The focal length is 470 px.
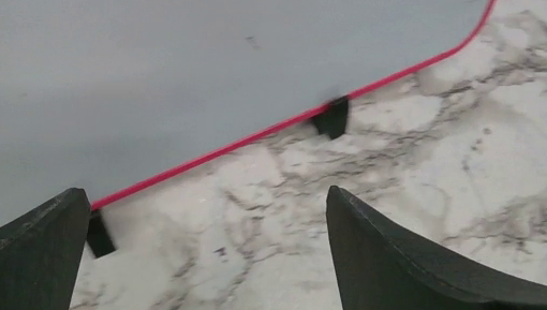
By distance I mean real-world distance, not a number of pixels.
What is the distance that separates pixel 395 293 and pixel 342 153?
0.753 ft

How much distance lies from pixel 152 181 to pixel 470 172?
236 millimetres

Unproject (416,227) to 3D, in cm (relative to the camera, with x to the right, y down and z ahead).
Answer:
(9.8, 5.0, 33.3)

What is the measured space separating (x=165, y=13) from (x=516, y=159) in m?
0.305

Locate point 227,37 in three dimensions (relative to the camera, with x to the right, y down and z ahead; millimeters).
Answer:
(-21, -53, 207)

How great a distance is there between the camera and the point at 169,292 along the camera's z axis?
26.7cm

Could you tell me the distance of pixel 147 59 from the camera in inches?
7.50

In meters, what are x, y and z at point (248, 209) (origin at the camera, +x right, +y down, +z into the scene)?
(-0.016, 0.034, 0.291)

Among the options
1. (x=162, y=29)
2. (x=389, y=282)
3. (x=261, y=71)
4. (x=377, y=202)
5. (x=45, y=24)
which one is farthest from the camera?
(x=377, y=202)

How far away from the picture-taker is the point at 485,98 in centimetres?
37.1

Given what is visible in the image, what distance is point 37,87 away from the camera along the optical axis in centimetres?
17.1

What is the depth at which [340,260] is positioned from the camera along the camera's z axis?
13.4 centimetres

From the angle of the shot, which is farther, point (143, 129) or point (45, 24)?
point (143, 129)

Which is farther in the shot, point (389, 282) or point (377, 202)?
point (377, 202)

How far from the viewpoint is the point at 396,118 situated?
339mm

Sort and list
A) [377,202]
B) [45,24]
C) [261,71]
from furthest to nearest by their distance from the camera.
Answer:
1. [377,202]
2. [261,71]
3. [45,24]

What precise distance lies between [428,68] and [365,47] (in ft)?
0.348

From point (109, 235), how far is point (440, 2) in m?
0.234

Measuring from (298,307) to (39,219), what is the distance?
0.712 feet

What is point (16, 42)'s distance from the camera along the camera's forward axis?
6.06 inches

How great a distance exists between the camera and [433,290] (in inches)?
3.00

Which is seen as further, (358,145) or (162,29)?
(358,145)

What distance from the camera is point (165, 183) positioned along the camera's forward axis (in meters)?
0.275
